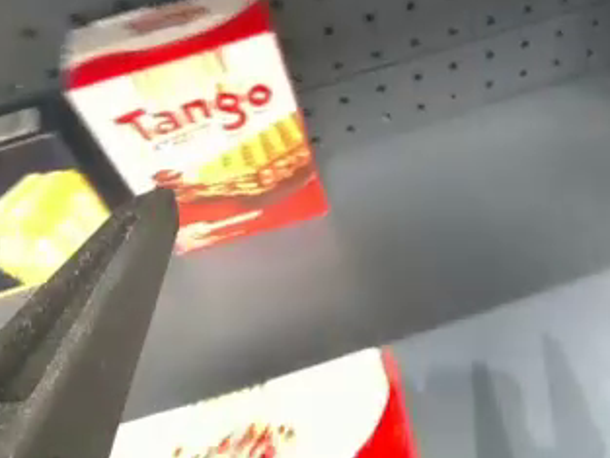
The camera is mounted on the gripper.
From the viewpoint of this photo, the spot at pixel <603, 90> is 42.6 centimetres away.
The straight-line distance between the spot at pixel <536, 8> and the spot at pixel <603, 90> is 8.3 centimetres.
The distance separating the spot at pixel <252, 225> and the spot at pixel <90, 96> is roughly 12.9 centimetres.
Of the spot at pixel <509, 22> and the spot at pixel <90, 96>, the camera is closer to the spot at pixel <90, 96>.
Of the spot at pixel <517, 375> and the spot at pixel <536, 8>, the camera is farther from the spot at pixel <536, 8>.
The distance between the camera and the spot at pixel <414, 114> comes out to 43.2 centimetres.
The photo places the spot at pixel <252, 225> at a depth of 40.5 centimetres.
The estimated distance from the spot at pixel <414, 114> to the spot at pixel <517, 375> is 19.6 centimetres.
